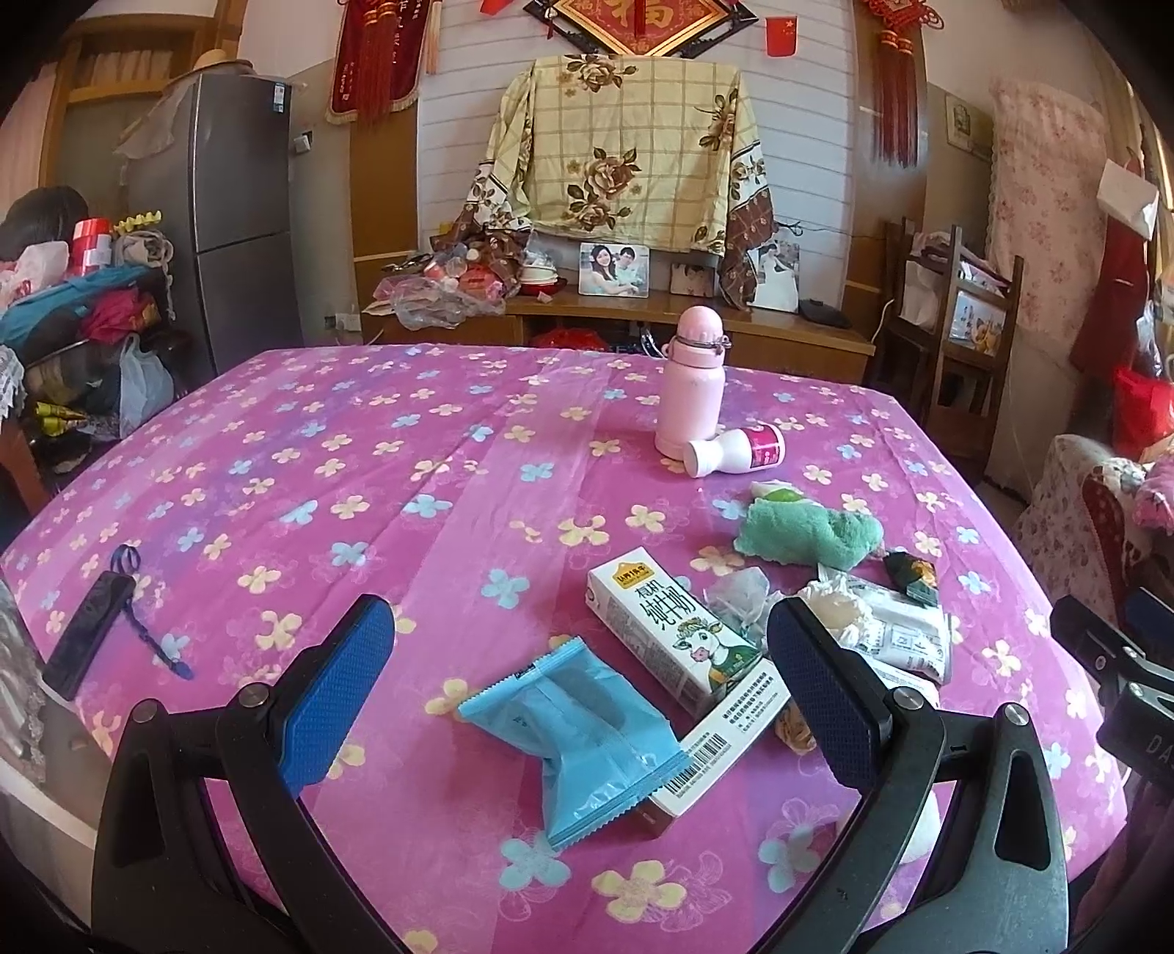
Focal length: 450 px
1. Which is at less depth: the blue snack wrapper or the pink bottle located at x=690, y=389? Return JSON.
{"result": "blue snack wrapper"}
2. Using depth, how far is the blue snack wrapper located at x=605, y=750 from the pink bottle located at x=690, y=389 (centimetres)? A rough figure will do. Return JSON.
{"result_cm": 37}
3. Would the pink bottle located at x=690, y=389 go between two walls 3 cm apart? Return JSON.
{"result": false}
